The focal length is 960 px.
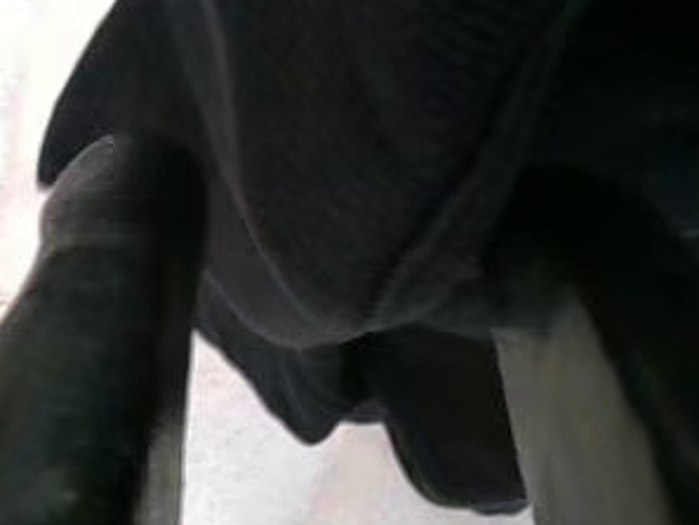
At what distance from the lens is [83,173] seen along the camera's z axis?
8.2cm

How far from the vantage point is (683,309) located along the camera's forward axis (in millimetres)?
69

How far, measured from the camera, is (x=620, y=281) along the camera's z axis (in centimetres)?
7.1

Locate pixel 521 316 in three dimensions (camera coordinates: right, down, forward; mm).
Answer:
(14, 4, 82)

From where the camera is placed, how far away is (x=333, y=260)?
3.12 inches

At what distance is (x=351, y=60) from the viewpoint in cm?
6.7

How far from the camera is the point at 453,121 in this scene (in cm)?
7.4

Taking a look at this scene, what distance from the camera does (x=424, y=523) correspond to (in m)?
0.718

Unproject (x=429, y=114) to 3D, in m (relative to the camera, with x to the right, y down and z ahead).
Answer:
(0.006, -0.011, 0.074)

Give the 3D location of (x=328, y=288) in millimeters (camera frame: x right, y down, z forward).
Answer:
(-2, 2, 83)

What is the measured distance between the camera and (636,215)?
0.256 ft

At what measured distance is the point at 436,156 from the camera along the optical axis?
6.4 cm
